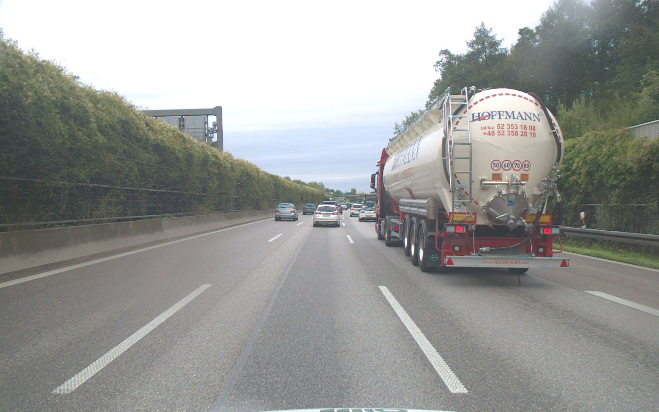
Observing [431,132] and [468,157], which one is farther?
[431,132]

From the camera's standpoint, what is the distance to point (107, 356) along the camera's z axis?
549 centimetres

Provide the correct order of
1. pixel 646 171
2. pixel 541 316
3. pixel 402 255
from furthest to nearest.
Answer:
pixel 646 171, pixel 402 255, pixel 541 316

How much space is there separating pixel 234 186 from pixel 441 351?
34.1 m

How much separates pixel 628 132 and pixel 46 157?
19523mm

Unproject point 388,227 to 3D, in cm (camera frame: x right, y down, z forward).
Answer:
(204, 89, 2117)

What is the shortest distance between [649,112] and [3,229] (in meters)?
22.4

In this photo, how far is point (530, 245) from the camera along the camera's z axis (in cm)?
1037

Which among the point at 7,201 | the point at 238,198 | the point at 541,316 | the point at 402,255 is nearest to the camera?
the point at 541,316

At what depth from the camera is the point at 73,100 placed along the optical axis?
1446 centimetres

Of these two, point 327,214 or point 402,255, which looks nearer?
point 402,255

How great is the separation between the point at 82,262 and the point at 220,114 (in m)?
28.8

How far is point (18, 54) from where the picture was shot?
12.7m

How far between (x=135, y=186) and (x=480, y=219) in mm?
14270

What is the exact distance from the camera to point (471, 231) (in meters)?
9.74

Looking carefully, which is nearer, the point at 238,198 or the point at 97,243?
the point at 97,243

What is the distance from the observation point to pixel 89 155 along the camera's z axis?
15.8m

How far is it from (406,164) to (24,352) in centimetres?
1180

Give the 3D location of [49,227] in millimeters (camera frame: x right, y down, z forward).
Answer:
(-6904, 562, 13401)

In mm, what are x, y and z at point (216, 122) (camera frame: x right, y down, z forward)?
(-8964, -5808, 42003)

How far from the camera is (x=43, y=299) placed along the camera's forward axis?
8.76 m

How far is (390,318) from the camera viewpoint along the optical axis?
300 inches

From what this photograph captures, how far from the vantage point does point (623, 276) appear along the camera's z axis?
12.5 m
